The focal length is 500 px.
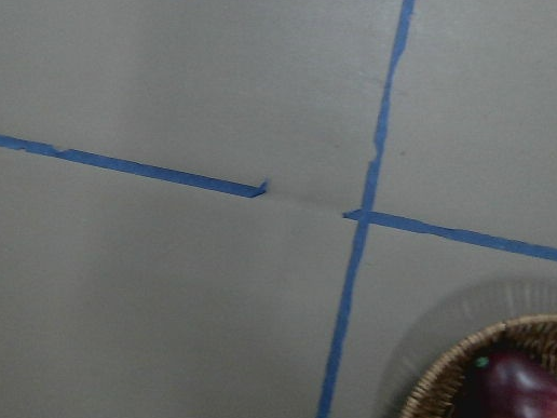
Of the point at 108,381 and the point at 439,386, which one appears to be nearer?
the point at 439,386

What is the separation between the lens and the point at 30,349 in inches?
15.93

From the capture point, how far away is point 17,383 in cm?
40.3

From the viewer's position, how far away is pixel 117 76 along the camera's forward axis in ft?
1.38

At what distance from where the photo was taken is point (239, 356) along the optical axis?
404 millimetres

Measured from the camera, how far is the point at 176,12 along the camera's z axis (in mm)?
426

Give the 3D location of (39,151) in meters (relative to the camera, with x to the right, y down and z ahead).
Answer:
(-0.204, -0.049, 0.417)

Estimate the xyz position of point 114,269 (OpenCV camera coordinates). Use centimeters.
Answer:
(-13.5, 5.0, 40.9)

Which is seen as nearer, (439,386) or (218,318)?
(439,386)

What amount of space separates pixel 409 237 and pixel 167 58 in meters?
0.25

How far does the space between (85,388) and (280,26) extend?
1.119 feet

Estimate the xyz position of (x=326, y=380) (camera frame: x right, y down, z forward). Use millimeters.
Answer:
(38, 136, 403)

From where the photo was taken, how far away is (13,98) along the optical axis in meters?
0.42

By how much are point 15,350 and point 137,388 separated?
0.11 meters

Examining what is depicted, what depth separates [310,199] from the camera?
0.41 meters

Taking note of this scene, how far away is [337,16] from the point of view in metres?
0.42

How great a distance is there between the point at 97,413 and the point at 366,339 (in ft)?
0.73

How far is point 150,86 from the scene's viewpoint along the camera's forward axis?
42.1 cm

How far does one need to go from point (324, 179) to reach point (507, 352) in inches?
7.20

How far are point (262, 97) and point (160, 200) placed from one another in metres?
0.12
